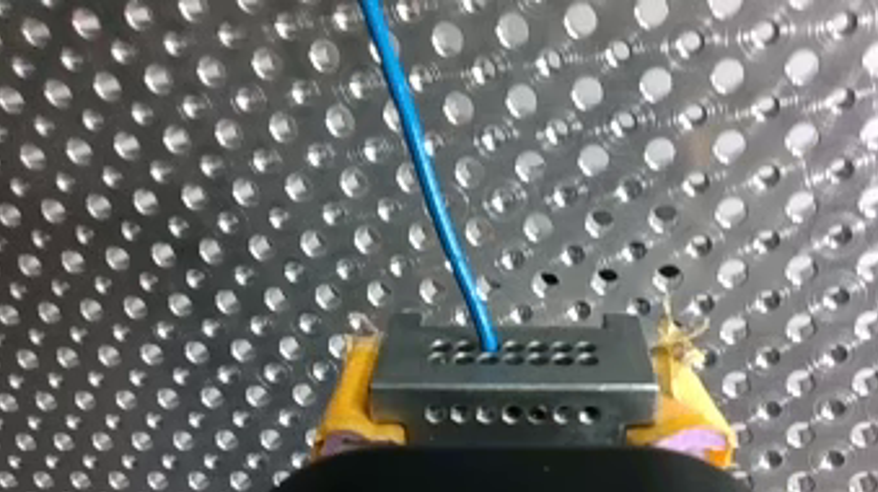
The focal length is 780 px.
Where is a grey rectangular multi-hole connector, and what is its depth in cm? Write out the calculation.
Position in the image: (563, 389)
Endpoints: (374, 379), (653, 379)
Apparent size = 653 - 374 = 279 px
True size ≈ 4.2 cm
Distance from the camera = focal length * true size / apparent size = 780 * 4.2 / 279 = 11.7 cm
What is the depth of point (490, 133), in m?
0.24
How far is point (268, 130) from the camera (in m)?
0.26
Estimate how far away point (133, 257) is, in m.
0.29
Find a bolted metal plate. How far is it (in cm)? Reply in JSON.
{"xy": [778, 161], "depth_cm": 22.8}
